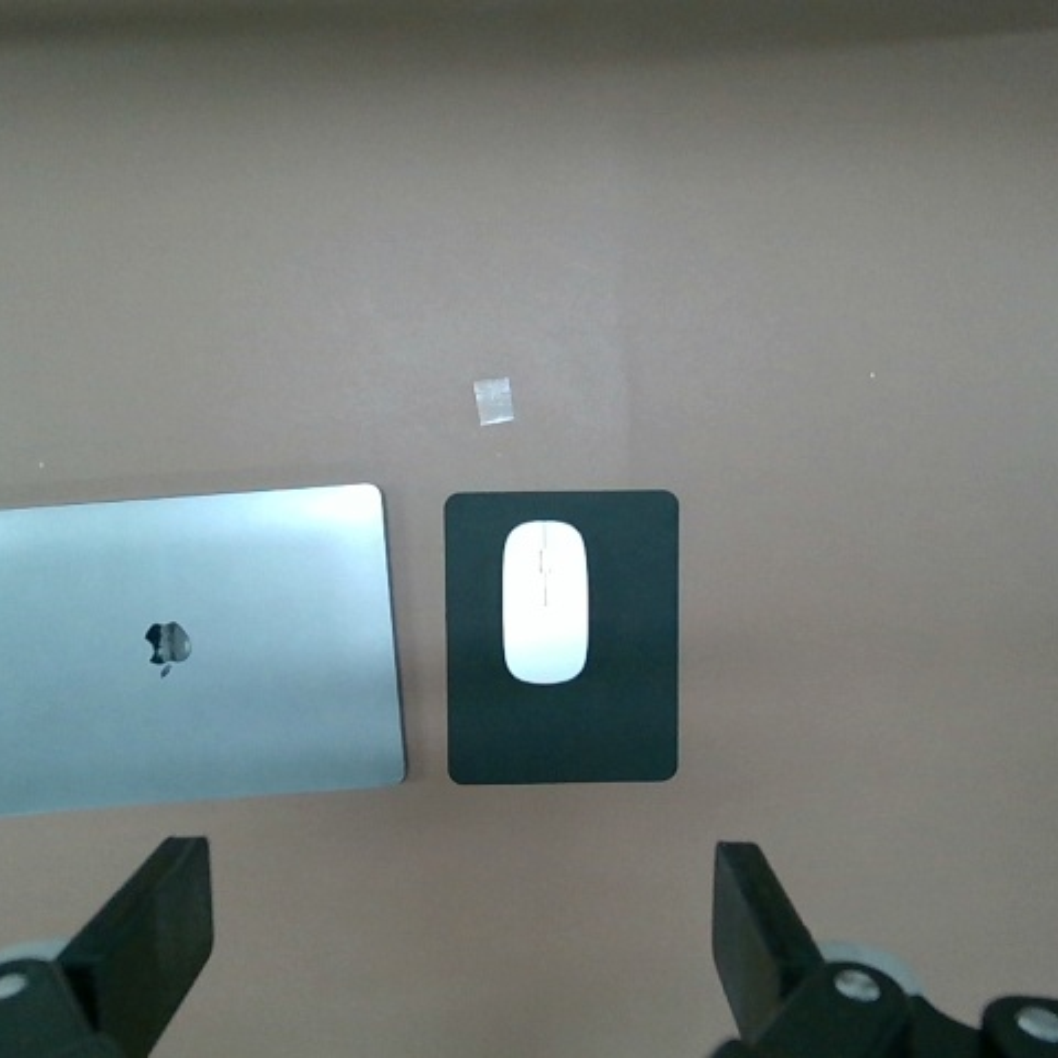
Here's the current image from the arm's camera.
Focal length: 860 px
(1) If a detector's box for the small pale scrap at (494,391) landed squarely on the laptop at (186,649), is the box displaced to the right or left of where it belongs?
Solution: left
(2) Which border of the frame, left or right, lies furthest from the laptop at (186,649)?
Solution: right
